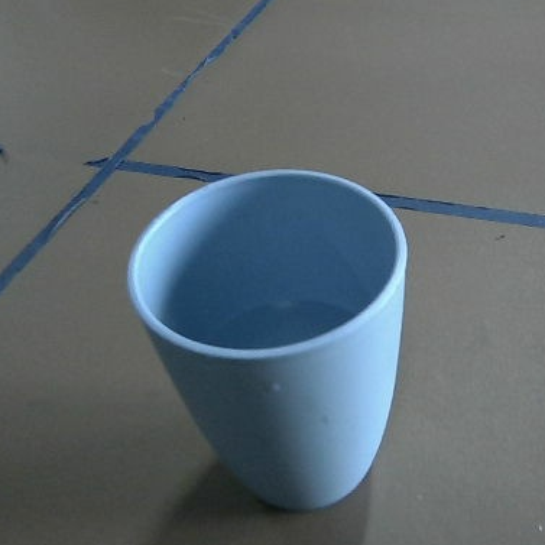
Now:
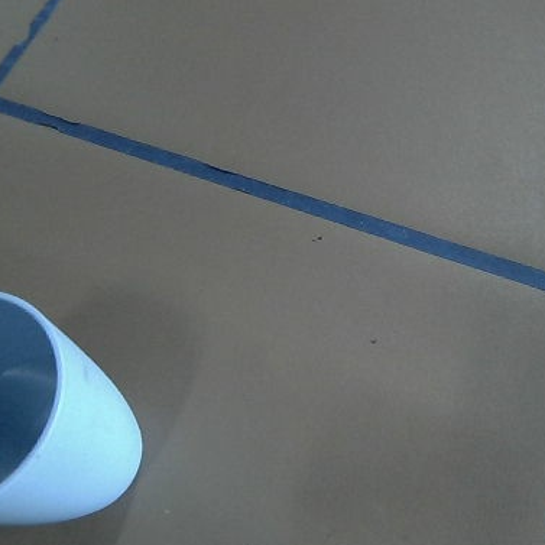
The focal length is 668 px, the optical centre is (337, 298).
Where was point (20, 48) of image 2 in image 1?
[148, 127]
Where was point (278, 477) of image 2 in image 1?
[543, 447]
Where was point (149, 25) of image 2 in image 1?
[275, 104]
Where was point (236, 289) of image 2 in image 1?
[429, 283]
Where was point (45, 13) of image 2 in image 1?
[169, 103]
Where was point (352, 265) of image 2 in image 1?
[544, 253]
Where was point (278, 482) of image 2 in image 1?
out of view
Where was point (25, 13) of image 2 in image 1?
[148, 104]
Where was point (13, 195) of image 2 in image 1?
hidden
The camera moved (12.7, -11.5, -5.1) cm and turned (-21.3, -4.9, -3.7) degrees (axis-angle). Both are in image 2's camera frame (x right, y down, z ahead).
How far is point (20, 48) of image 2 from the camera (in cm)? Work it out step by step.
In image 1: (148, 127)
Lens distortion: small
Without the rotation = (148, 127) rotated by (21.3, 4.9, 3.7) degrees = (201, -187)
Disparity in y = -187 - 48 = -235 px
Pixels from centre = -187 - 298 = -485 px
Depth = (focal length * move down - pixels from centre * move ahead) / disparity = (668 * (-11.5) - (-485) * (-5.1)) / (-235) = (-7682 - 2473.5) / (-235) = -10155.5 / (-235) = 43.2 cm
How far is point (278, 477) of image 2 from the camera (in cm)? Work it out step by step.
In image 1: (543, 447)
Lens distortion: small
Without the rotation = (543, 447) rotated by (21.3, 4.9, 3.7) degrees = (602, 211)
Disparity in x = 602 - 278 = 324 px
Pixels from centre = 602 - 337 = 265 px
Depth = (focal length * move right - pixels from centre * move ahead) / disparity = (668 * 12.7 - 265 * (-5.1)) / 324 = (8483.6 - (-1351.5)) / 324 = 9835.1 / 324 = 30.4 cm
